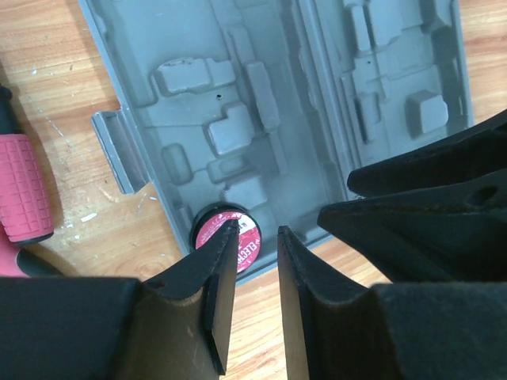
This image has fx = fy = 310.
what is distance of the grey moulded plastic case located at <254, 100> to the camera
[centimetres] Leave out the unit. 19.4
